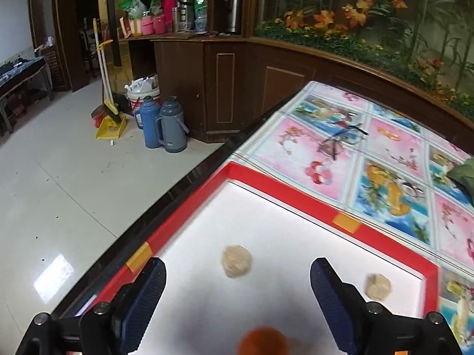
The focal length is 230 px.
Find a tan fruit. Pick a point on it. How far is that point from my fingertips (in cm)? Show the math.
Where the fingertips would meet: at (237, 259), depth ~ 13.1 cm
Tan fruit: at (236, 261), depth ~ 17.8 cm
Forward = object depth - fingertip depth = 17.8 - 13.1 = 4.7 cm
Right of the fingertips ~ -0.1 cm
Down from the fingertips ~ 1.4 cm
Total distance = sqrt(forward**2 + right**2 + down**2) = sqrt(4.7**2 + (-0.1)**2 + 1.4**2) = 4.9 cm
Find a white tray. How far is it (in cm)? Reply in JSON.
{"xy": [279, 192], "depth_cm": 23.0}
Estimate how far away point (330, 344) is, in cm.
14.6
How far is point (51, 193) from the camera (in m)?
1.214
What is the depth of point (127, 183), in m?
1.302
